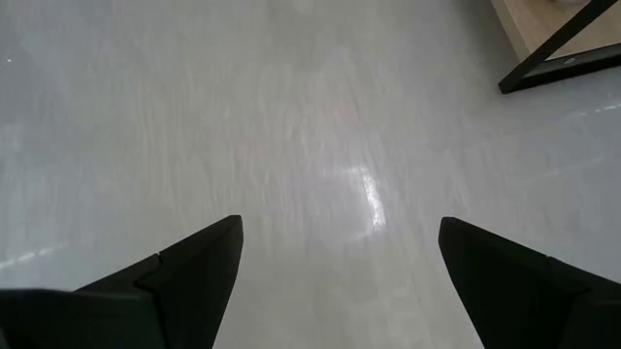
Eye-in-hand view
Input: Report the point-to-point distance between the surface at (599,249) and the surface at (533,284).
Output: distance from the surface at (599,249) to the surface at (533,284) is roughly 10.5in
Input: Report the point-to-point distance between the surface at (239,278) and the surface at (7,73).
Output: distance from the surface at (239,278) to the surface at (7,73) is roughly 11.7in
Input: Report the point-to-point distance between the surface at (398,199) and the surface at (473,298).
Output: distance from the surface at (398,199) to the surface at (473,298) is roughly 7.2in
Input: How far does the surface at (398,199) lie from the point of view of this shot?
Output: Relative to the camera, the surface at (398,199) sits at a depth of 10.5in.
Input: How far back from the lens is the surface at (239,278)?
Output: Seen from the camera, the surface at (239,278) lies at a depth of 9.8in.
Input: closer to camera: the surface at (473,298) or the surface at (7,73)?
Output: Checking the surface at (473,298) against the surface at (7,73), the one with less depth is the surface at (473,298).
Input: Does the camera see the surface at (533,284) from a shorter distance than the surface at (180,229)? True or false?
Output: True.
